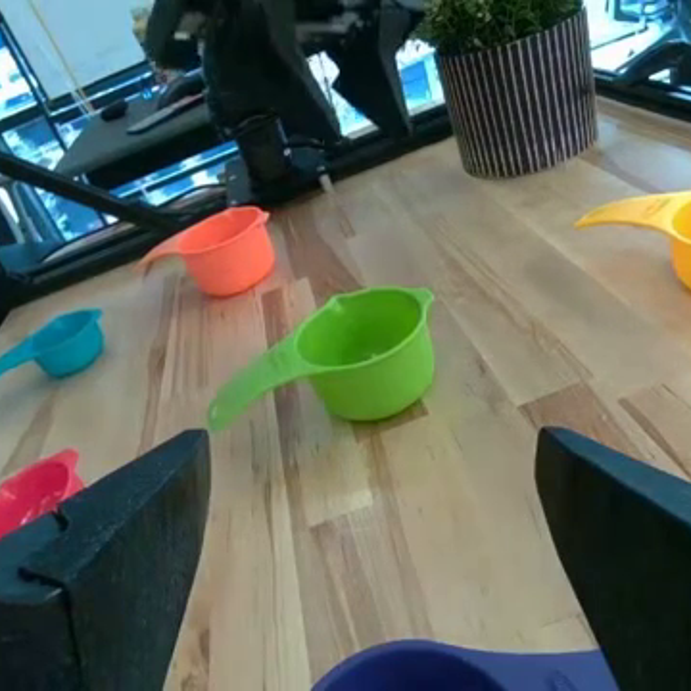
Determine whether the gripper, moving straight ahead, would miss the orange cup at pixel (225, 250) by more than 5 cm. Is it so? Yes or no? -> Yes
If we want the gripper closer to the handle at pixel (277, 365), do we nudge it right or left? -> left
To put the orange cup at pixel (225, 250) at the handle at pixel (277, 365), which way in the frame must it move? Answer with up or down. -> down
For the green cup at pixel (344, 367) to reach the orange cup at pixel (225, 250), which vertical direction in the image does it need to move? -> up
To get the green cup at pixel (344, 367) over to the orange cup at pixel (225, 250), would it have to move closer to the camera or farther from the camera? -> farther
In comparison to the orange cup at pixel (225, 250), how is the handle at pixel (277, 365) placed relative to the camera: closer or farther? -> closer
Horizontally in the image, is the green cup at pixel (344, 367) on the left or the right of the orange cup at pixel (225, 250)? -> right
